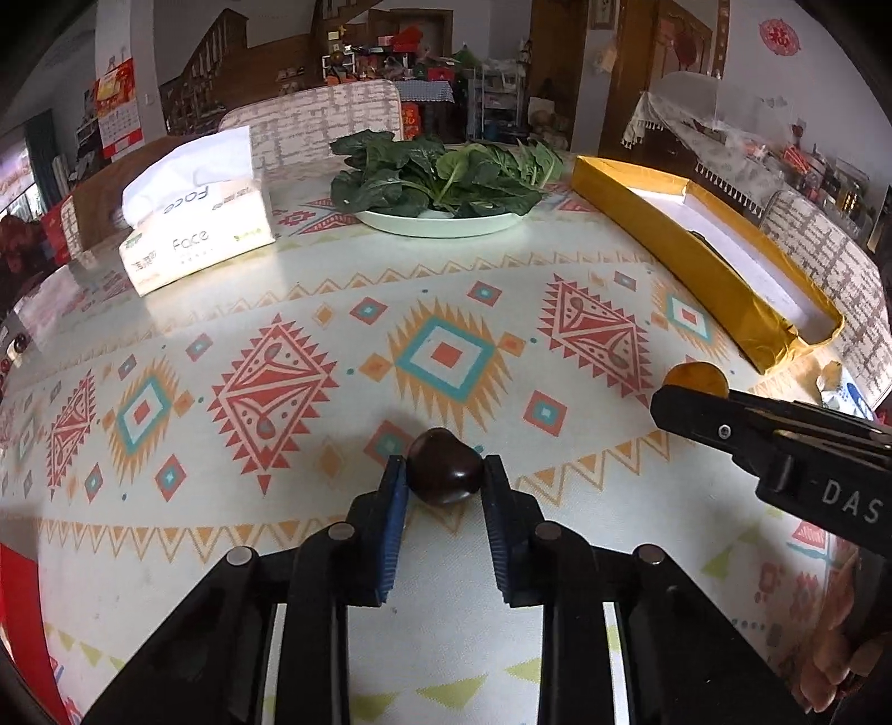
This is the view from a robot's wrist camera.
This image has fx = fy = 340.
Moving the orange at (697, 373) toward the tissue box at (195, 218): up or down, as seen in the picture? Up.
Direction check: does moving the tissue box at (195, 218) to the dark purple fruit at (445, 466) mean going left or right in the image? Right.
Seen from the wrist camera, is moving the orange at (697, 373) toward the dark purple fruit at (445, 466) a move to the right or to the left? Left.
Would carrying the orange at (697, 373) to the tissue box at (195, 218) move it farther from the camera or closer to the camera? Farther.
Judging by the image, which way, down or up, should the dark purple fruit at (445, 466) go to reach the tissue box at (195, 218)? Up.
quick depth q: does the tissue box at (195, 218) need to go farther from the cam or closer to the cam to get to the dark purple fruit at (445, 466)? Closer.
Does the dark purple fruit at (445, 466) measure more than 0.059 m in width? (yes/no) No.
